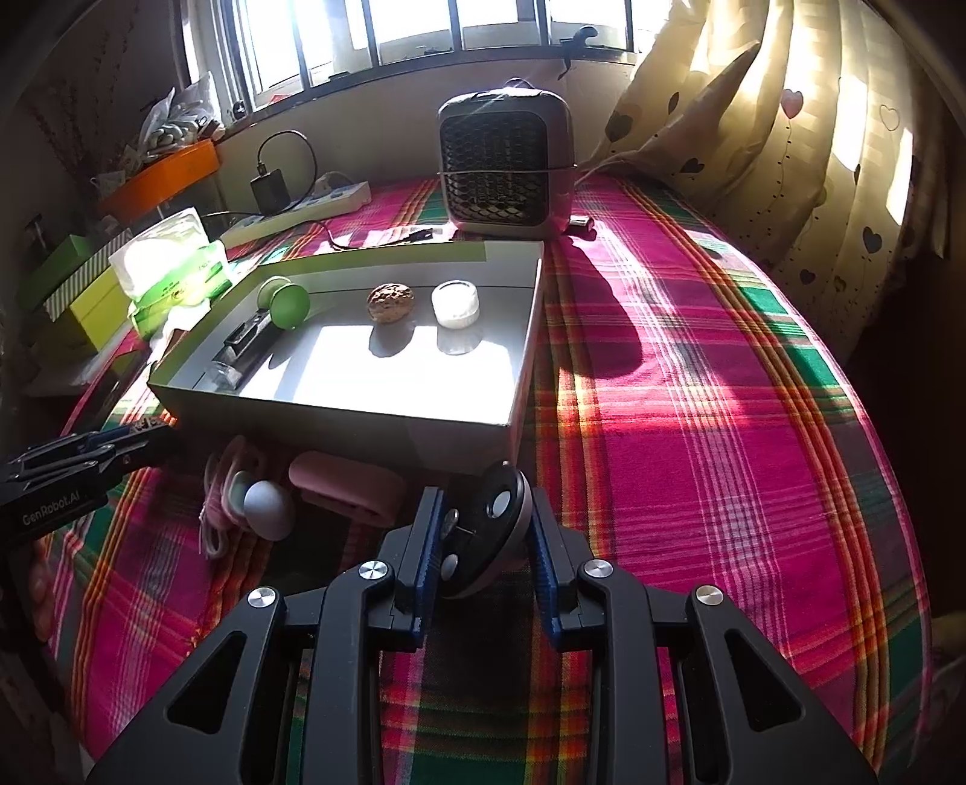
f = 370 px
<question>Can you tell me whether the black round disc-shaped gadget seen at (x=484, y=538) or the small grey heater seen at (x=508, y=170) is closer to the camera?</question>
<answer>The black round disc-shaped gadget.</answer>
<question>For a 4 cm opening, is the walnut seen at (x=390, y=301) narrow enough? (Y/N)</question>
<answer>Y.</answer>
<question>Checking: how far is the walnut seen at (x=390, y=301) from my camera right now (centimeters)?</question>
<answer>About 21.3 cm.</answer>
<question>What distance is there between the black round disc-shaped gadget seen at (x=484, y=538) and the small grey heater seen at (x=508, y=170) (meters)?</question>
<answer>About 0.268 m.</answer>
